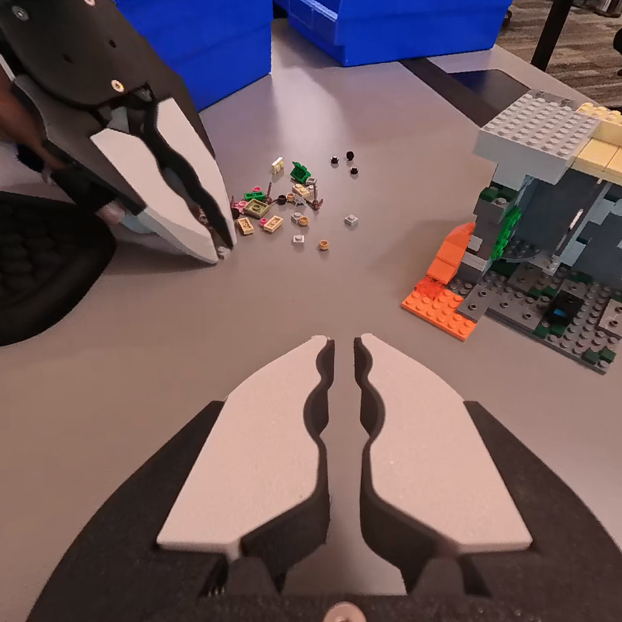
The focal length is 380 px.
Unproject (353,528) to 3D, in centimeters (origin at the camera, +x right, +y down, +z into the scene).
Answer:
(2.1, 9.9, 15.8)

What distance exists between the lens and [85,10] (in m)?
0.235

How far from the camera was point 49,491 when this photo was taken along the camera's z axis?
17.5 centimetres

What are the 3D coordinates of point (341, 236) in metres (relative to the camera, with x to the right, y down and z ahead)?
(0.028, -0.057, 0.307)

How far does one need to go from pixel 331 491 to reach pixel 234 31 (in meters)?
0.472

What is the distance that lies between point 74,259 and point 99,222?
1.71 inches

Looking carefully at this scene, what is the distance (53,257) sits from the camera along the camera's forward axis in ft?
0.850

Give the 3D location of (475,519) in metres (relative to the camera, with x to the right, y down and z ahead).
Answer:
(0.030, 0.037, 0.060)

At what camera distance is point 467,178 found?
0.368 meters

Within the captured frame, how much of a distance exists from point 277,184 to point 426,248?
0.146 meters

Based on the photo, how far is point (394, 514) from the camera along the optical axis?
62mm

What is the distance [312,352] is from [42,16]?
0.739 ft

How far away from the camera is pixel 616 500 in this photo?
160 mm

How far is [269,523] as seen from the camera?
0.205 feet

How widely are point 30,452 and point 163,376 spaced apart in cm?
6.9

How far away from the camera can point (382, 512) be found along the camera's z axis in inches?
2.49

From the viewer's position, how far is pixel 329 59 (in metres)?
0.575
